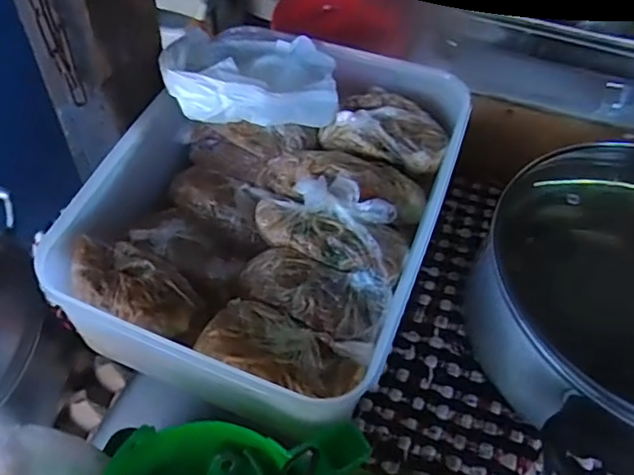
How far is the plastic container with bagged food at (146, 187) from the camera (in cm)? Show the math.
Edges: (319, 41), (192, 395)
Physical size ≈ 33.7 cm
Size in the image = √((319 − 192)² + (395 − 41)²) = 376 px
Focal length ≈ 560 px
Distance = focal length × physical size / size in the image = 560 × 33.7 / 376 = 50.2 cm
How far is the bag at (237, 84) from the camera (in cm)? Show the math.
Edges: (160, 72), (336, 85)
Physical size ≈ 17.3 cm
Size in the image = √((336 − 160)² + (85 − 72)²) = 176 px
Distance = focal length × physical size / size in the image = 560 × 17.3 / 176 = 55.0 cm
